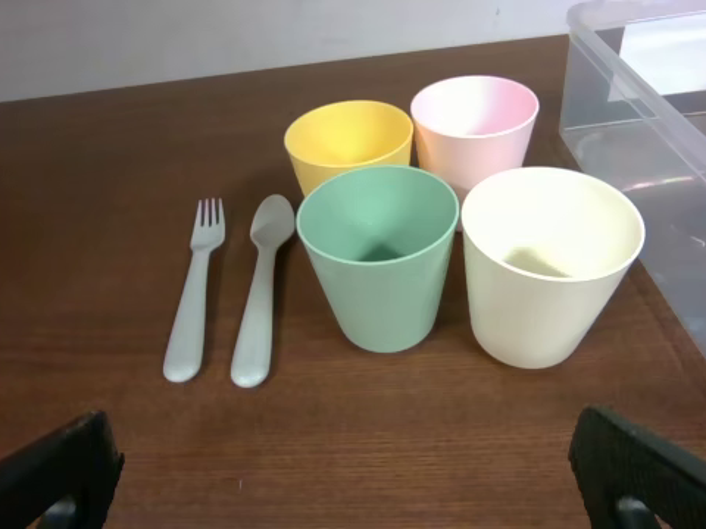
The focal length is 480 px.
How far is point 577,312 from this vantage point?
205mm

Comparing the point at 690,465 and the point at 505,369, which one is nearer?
the point at 690,465

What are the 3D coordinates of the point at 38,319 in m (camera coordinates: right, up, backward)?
(-0.217, -0.038, -0.326)

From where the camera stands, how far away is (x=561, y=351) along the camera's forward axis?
0.24 meters

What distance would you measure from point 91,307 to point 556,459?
0.30m

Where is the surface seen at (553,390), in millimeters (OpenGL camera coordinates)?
(103, -65, -245)

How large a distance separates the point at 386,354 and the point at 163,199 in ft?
0.83

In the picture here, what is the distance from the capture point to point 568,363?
10.04 inches

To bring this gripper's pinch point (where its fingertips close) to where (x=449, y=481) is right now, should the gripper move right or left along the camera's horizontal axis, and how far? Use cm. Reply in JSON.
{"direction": "right", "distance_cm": 4.6}

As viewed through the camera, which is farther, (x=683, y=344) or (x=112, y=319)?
(x=112, y=319)

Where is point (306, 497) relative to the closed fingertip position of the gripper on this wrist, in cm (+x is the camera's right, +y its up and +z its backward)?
(-2.0, -7.5, -12.7)

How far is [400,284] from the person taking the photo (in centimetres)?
21.7

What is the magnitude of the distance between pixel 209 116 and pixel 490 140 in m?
0.35

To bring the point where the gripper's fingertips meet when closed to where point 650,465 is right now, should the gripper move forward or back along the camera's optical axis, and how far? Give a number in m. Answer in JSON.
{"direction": "back", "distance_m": 0.023}

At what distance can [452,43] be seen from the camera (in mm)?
565

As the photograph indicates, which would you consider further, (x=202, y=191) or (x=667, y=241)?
(x=202, y=191)

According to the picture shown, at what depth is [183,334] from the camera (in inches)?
11.53

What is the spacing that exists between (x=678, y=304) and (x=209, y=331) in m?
0.27

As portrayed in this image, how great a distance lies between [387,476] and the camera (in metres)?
0.22

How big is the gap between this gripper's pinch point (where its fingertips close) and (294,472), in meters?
0.15

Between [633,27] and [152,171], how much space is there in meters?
0.41

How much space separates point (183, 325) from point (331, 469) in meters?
0.13

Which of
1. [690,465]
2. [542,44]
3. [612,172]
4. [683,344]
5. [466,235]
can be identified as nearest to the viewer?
[690,465]

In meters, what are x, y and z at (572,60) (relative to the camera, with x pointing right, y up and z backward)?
(0.159, 0.147, -0.343)

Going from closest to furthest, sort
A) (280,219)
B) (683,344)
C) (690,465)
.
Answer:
(690,465), (683,344), (280,219)

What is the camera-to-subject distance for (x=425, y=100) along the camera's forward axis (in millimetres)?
304

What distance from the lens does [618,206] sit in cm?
21.7
